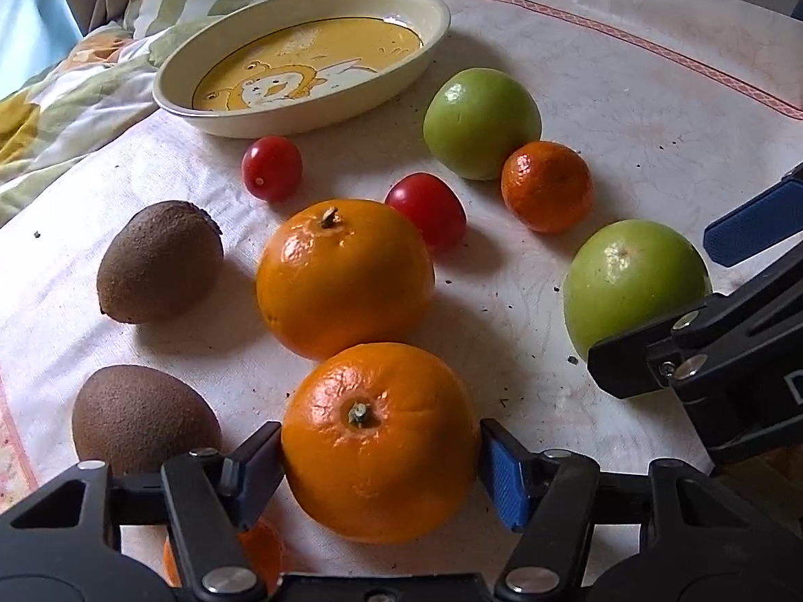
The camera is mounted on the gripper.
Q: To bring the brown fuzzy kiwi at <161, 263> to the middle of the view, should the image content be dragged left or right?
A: right
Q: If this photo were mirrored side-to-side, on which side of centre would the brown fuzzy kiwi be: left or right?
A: right
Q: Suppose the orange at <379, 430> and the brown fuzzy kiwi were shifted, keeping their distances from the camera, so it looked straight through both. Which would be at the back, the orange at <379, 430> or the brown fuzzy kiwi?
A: the brown fuzzy kiwi
